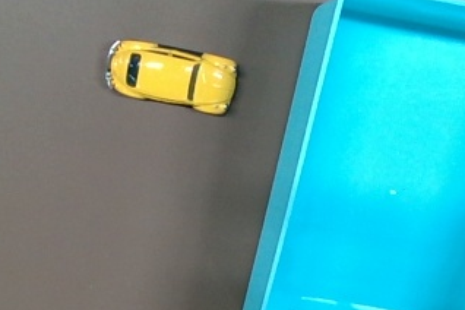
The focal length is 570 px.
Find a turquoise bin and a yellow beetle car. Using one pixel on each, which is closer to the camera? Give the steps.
Turquoise bin: pixel (449, 168), depth ≈ 51.8 cm
Yellow beetle car: pixel (145, 69), depth ≈ 45.7 cm
Compare the depths: 45.7 < 51.8
Answer: yellow beetle car
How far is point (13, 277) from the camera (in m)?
0.558
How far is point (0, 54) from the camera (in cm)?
48.5
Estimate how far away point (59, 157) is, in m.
0.517
